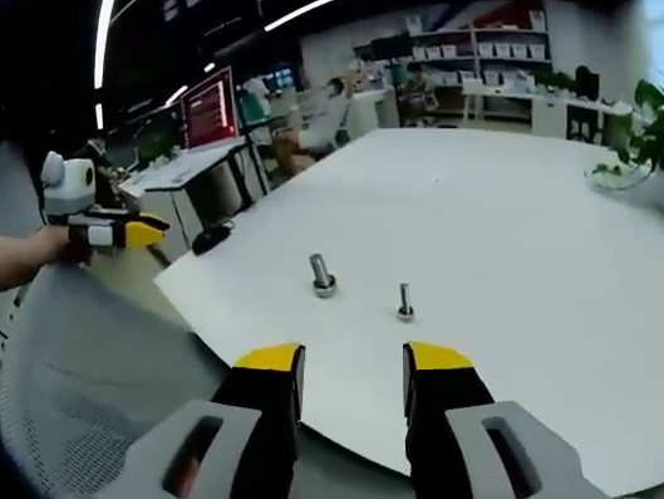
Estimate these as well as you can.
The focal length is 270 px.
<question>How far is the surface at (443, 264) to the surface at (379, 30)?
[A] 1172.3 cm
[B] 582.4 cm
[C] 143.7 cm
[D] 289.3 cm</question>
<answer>[B]</answer>
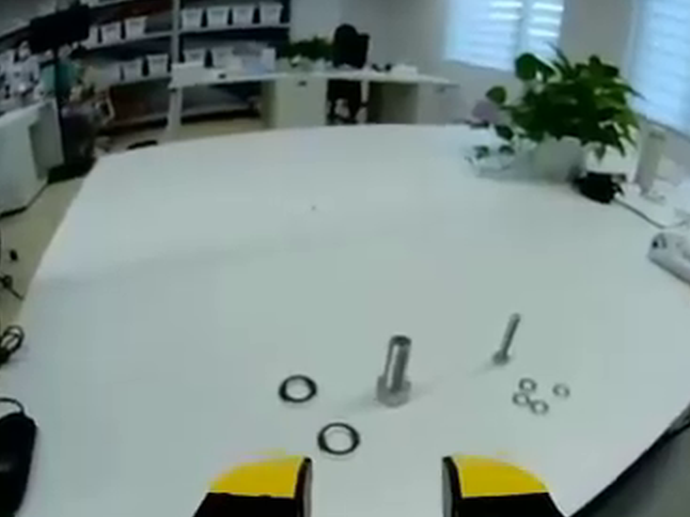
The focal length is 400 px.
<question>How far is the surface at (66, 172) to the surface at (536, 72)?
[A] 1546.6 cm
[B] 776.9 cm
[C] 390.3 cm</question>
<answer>[C]</answer>
